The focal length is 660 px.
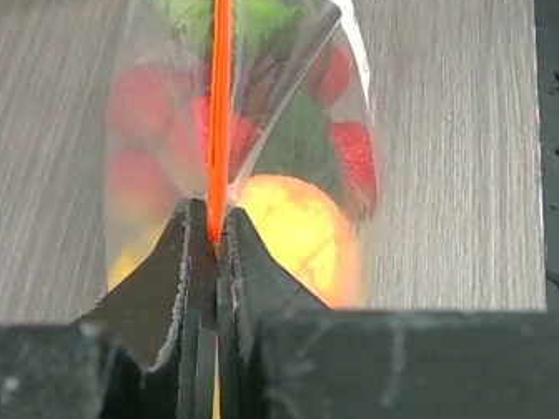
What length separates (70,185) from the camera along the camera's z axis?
437 mm

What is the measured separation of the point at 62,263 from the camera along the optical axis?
41.4cm

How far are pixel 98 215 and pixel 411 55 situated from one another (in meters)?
0.245

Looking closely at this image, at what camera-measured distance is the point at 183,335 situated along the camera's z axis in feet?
0.272

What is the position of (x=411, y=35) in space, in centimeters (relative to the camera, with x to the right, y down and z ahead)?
(9.6, -12.6, 47.2)

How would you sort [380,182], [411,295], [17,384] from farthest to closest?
[380,182] > [411,295] > [17,384]

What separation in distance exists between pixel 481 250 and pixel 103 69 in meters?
0.291

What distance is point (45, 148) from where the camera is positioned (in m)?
0.449

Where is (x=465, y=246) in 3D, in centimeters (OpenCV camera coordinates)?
(11.2, 2.2, 40.9)

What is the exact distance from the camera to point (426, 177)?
427 millimetres

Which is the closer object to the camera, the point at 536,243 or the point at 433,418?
the point at 433,418

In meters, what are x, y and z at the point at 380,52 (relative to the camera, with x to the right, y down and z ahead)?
(0.072, -0.113, 0.468)

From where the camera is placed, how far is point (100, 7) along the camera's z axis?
497mm

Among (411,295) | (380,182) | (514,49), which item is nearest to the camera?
(411,295)

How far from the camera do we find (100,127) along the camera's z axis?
1.487ft

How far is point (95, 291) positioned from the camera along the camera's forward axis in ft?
1.334

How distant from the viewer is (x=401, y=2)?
48.5 cm

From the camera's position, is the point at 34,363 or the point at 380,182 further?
the point at 380,182

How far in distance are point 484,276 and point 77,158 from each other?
275 millimetres

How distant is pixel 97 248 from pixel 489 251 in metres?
0.243

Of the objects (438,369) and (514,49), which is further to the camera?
(514,49)

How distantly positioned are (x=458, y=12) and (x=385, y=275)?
0.210 metres

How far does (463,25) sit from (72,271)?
323mm
